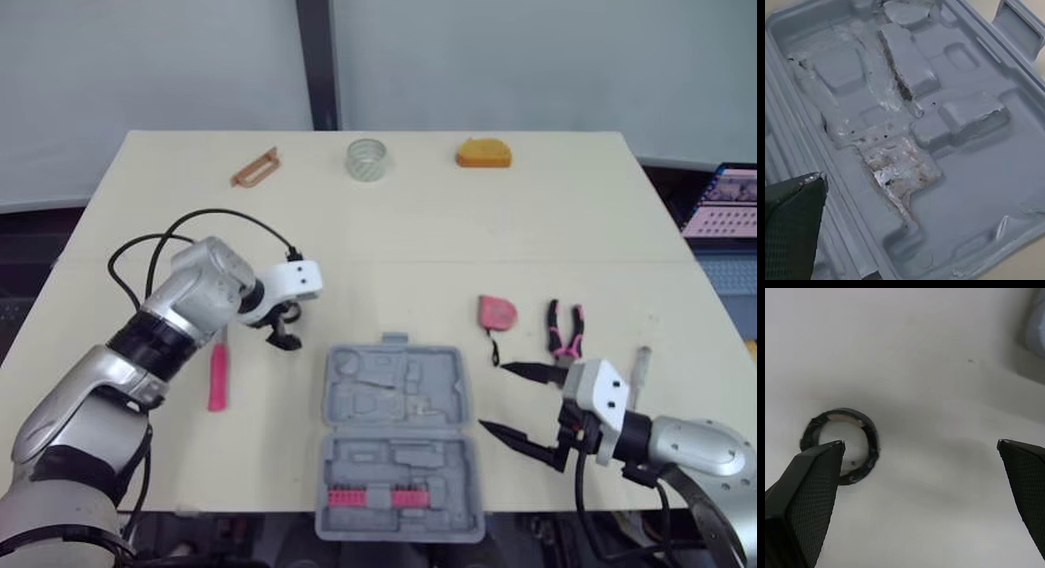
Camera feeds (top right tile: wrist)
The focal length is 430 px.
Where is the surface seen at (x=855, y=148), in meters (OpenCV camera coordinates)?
(-0.024, 0.004, 0.217)

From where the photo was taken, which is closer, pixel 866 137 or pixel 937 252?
pixel 937 252

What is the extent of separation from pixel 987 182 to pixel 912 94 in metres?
0.07

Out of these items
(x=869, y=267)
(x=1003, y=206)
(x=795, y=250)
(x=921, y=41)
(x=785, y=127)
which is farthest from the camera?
(x=921, y=41)

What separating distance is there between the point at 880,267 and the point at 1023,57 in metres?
0.14

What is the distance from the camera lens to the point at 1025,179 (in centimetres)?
20.9

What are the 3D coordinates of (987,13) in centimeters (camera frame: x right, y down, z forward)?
(5.7, -8.6, 29.8)

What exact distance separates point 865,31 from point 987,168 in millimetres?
124

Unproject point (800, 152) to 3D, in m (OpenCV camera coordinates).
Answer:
(-0.050, 0.006, 0.216)

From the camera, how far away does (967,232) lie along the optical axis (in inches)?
7.63

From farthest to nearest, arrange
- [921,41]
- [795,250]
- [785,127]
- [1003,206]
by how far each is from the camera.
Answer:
[921,41], [785,127], [1003,206], [795,250]

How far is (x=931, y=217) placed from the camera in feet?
0.65

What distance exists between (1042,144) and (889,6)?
0.14m

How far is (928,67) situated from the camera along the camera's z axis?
0.25 meters

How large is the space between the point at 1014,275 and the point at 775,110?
144 mm

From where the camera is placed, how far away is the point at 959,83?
9.67 inches

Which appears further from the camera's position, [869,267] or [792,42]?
[792,42]

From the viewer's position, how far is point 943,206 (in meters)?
0.20

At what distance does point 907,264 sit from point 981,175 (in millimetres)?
57

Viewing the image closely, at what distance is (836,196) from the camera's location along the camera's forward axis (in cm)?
20.0

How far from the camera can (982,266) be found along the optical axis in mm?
173

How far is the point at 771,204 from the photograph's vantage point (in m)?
0.08
